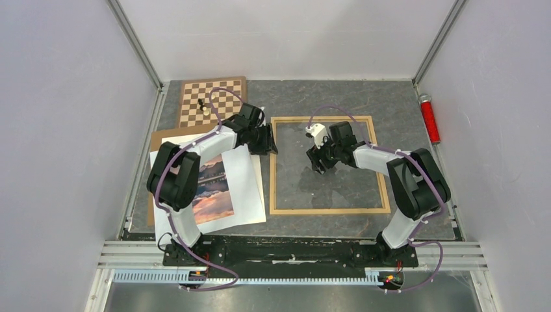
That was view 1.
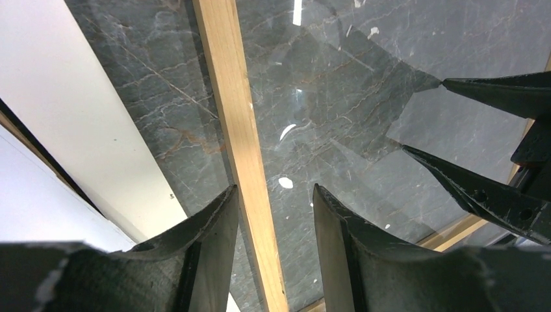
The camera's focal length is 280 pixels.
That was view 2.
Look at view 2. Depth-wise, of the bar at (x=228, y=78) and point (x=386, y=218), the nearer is the bar at (x=228, y=78).
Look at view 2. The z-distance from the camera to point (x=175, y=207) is 6.8 in.
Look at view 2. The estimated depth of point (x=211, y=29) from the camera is 5.4 in.
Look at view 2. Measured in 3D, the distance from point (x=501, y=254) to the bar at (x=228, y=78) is 5.5 in.
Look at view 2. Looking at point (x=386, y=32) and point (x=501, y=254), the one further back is point (x=386, y=32).
